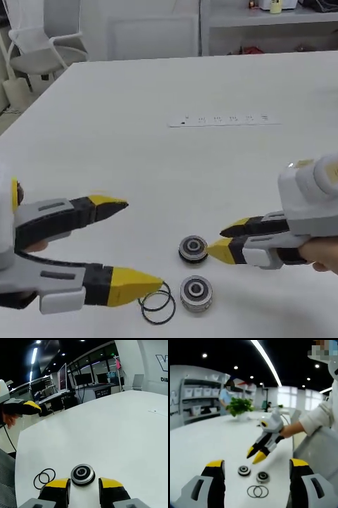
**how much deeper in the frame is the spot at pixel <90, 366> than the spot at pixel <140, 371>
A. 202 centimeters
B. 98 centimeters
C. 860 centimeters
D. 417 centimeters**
A.

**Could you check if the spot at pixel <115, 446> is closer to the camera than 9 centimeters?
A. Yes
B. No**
B.

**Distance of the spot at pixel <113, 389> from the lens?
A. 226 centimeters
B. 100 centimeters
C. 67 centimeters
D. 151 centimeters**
A.

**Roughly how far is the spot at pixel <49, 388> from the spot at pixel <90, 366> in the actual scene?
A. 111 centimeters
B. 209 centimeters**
B.

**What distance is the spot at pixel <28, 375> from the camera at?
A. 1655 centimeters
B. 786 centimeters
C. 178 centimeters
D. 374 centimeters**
D.

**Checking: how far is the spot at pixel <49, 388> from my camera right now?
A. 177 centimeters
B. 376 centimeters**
B.

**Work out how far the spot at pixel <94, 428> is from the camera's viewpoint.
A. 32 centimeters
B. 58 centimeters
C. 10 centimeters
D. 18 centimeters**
A.

